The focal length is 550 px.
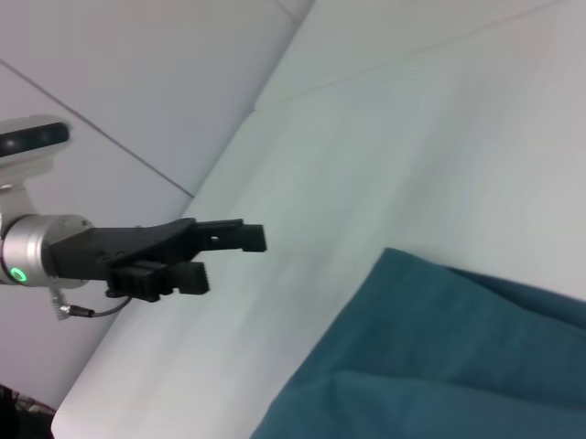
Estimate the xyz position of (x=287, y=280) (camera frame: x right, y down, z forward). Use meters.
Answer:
(-0.010, 0.056, 0.538)

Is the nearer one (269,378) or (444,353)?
(444,353)

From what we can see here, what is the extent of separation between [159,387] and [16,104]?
47.1cm

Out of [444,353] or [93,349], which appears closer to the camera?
[444,353]

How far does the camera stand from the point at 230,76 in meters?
0.98

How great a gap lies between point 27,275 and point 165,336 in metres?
0.30

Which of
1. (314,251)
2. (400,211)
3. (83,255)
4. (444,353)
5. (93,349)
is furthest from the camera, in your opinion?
(93,349)

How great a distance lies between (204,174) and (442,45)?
50.7 cm

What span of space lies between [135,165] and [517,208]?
67.9cm

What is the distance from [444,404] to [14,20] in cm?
79.1

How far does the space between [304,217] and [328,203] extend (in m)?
0.04

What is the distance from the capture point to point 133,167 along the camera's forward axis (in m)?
0.90

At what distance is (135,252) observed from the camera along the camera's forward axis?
0.37 m

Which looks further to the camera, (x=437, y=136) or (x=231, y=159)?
(x=231, y=159)

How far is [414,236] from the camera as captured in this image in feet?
1.41

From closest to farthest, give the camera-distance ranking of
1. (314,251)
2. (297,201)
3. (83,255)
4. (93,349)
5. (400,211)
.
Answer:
(83,255), (400,211), (314,251), (297,201), (93,349)

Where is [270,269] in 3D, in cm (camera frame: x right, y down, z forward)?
(-2.9, 4.9, 58.0)

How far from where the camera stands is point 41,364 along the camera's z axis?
852mm

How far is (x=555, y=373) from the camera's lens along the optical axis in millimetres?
280

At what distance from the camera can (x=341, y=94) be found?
0.70 m

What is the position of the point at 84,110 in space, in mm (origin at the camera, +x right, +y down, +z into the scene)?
(-327, -172, 857)

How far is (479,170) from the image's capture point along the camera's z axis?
417mm

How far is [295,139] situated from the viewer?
733 millimetres
